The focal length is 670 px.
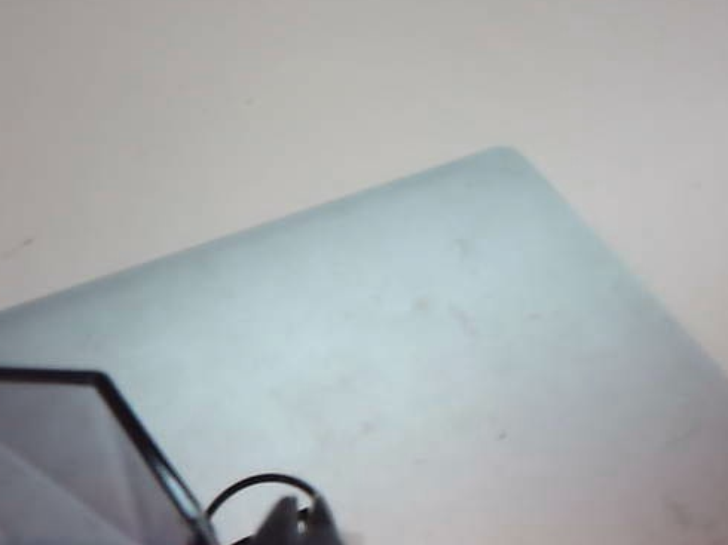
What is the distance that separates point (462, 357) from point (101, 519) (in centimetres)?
12.3

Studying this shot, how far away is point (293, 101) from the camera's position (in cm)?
35.6

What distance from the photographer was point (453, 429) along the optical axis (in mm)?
218

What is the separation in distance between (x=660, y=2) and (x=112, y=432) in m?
0.409

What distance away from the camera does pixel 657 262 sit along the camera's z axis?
293 millimetres

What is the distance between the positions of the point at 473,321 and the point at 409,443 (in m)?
0.053

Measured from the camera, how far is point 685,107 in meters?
0.361

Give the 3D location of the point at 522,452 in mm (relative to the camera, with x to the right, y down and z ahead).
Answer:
(50, 57, 215)

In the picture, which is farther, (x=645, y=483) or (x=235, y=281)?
(x=235, y=281)

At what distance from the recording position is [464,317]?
24.6 centimetres

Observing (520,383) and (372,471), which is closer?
(372,471)

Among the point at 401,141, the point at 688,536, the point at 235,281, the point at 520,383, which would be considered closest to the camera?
the point at 688,536

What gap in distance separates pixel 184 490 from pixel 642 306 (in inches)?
6.79

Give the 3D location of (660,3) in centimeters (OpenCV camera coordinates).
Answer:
(18.9, -17.1, 42.6)

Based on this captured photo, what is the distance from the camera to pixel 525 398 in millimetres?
226

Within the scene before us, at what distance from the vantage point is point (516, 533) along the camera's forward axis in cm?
19.9

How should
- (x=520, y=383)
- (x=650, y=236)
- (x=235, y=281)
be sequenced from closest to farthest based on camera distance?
(x=520, y=383) < (x=235, y=281) < (x=650, y=236)

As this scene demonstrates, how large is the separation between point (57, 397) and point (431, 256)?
140 millimetres

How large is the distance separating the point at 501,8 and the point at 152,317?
0.985 feet

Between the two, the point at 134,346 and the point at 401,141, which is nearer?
the point at 134,346

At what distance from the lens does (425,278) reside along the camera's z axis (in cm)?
25.6

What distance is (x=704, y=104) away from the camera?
1.189ft

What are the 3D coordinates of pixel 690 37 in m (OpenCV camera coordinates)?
(0.196, -0.142, 0.403)
